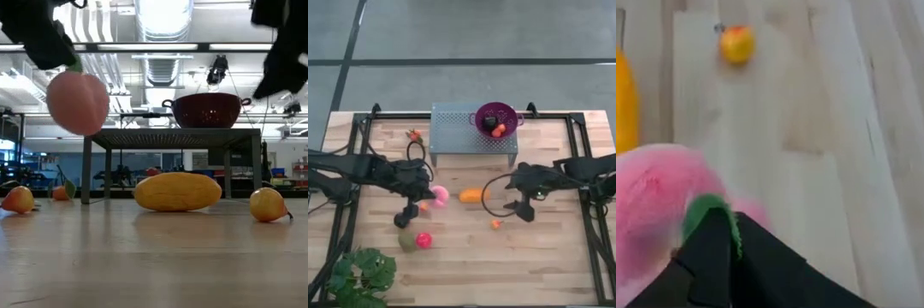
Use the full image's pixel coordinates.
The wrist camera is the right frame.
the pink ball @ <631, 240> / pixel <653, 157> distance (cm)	2.8
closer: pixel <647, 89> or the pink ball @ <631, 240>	pink ball @ <631, 240>
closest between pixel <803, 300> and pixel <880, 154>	pixel <803, 300>
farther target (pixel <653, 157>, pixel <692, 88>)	pixel <692, 88>
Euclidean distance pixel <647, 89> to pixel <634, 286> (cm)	23.7
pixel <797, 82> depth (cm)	36.4
